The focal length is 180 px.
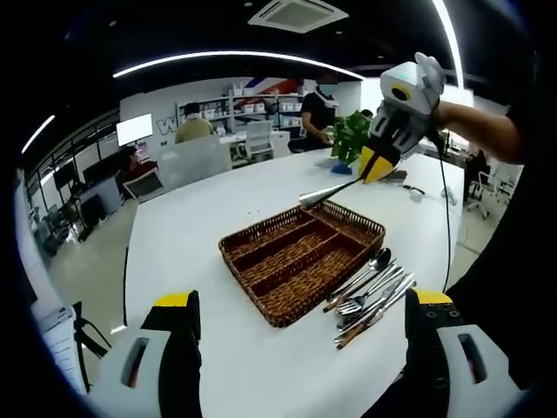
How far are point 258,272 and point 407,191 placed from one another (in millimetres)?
734

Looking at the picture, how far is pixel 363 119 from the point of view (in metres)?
0.75

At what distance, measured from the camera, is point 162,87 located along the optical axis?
2.68 m

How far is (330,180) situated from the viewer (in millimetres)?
855

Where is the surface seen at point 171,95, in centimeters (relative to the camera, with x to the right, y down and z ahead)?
(-291.4, -279.8, 293.1)

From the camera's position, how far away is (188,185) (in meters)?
0.98

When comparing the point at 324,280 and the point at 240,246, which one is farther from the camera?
the point at 240,246

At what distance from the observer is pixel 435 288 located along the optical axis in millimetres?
300

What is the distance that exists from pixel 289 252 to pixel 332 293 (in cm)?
15.1

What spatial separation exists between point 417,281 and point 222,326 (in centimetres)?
41.7

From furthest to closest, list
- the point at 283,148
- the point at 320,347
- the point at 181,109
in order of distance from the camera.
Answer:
1. the point at 181,109
2. the point at 283,148
3. the point at 320,347

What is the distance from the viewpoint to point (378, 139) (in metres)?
0.23

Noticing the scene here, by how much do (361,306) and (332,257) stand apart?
0.15 metres

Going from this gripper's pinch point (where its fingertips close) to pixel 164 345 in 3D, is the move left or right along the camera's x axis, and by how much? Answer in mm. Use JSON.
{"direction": "left", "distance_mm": 52}

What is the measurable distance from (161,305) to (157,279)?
0.41 m

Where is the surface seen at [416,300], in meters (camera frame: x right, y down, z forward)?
(0.066, 0.047, 0.076)

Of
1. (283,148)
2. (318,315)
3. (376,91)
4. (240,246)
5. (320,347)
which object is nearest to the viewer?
(320,347)

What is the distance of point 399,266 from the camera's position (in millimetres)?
377

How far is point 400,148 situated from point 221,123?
15.618ft

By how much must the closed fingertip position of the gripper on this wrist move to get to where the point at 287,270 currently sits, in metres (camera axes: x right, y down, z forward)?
(-0.013, 0.064, 0.237)

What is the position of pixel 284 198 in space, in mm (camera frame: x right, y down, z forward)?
(-42, -56, 700)

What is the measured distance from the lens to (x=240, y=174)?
3.292ft

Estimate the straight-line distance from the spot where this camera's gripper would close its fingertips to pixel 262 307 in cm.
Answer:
19.1

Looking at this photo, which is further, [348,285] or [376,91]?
[376,91]

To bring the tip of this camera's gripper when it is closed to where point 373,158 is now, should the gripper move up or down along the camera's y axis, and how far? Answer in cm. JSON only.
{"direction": "up", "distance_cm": 12.8}

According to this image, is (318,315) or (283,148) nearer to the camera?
(318,315)

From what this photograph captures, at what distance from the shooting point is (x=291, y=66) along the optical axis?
4051 millimetres
